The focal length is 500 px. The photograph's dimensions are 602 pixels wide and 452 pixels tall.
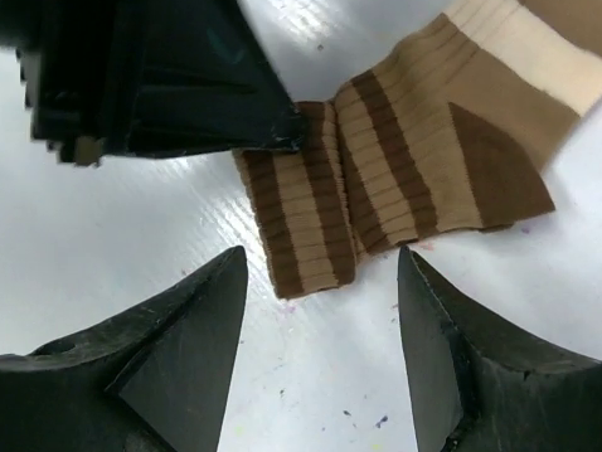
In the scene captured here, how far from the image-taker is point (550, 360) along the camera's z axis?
2.66 inches

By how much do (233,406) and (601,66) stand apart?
22.1 centimetres

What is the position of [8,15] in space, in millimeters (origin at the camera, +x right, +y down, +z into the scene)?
(-70, -50, 120)

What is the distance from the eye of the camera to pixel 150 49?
15.0 cm

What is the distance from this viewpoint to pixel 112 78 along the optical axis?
13.0 cm

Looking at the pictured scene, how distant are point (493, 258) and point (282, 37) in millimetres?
141

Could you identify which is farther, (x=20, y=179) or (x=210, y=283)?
(x=20, y=179)

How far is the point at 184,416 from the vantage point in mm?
94

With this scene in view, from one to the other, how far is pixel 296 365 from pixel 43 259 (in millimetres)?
152

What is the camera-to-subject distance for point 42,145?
27.9cm

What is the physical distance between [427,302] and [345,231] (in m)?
0.11

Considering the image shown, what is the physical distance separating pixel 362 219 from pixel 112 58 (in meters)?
0.12

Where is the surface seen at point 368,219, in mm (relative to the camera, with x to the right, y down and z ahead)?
(28, -3, 207)

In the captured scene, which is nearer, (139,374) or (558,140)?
(139,374)

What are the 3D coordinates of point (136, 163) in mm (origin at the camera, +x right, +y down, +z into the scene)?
(-84, -33, 259)

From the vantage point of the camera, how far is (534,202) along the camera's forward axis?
0.19m

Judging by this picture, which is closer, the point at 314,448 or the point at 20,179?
the point at 314,448

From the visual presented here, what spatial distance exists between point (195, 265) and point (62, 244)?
0.08 meters

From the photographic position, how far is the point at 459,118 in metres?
0.20

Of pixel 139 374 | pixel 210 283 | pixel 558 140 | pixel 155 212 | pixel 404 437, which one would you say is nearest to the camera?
pixel 139 374

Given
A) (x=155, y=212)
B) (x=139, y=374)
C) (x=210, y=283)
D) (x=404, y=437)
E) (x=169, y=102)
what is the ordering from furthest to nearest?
(x=155, y=212) → (x=404, y=437) → (x=169, y=102) → (x=210, y=283) → (x=139, y=374)

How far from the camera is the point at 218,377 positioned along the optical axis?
0.386ft

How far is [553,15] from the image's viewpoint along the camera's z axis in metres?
0.20
